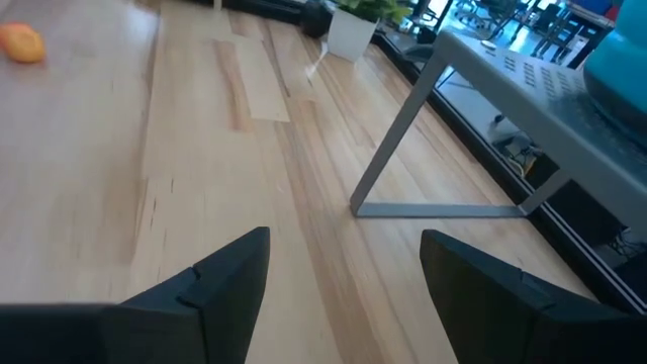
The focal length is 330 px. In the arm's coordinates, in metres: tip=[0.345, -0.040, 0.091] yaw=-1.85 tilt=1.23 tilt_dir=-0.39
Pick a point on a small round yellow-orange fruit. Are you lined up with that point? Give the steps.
Small round yellow-orange fruit: pixel (23, 44)
Where the gripper would land, going straight down: below the image
Error right in the image: about -0.244 m
Error up in the image: about 0.209 m
Image right, in the arm's axes = (cos(yaw), sin(yaw)) = (cos(-1.85), sin(-1.85)) = (-0.276, -0.961)
Image up, in the arm's axes = (-sin(yaw), cos(yaw)) = (0.961, -0.276)
Move = error right * image right + error up * image up = -0.244 * (-0.276, -0.961) + 0.209 * (0.961, -0.276) = (0.268, 0.177) m
Goal = tip + move = (0.345, -0.040) + (0.268, 0.177) = (0.613, 0.137) m
Length of the move = sqrt(0.268^2 + 0.177^2) = 0.321 m
Lined up (within 0.02 m)? 0.321 >= 0.02, so no
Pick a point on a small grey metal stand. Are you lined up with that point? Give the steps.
Small grey metal stand: pixel (533, 89)
Where the gripper would land, going straight down: below the image
Error right in the image: about 0.073 m
Error up in the image: about 0.069 m
Image right, in the arm's axes = (cos(yaw), sin(yaw)) = (cos(-1.85), sin(-1.85)) = (-0.276, -0.961)
Image up, in the arm's axes = (-sin(yaw), cos(yaw)) = (0.961, -0.276)
Move = error right * image right + error up * image up = 0.073 * (-0.276, -0.961) + 0.069 * (0.961, -0.276) = (0.046, -0.089) m
Goal = tip + move = (0.345, -0.040) + (0.046, -0.089) = (0.391, -0.129) m
Length of the move = sqrt(0.046^2 + (-0.089)^2) = 0.100 m
Lined up (within 0.02 m)? 0.100 >= 0.02, so no
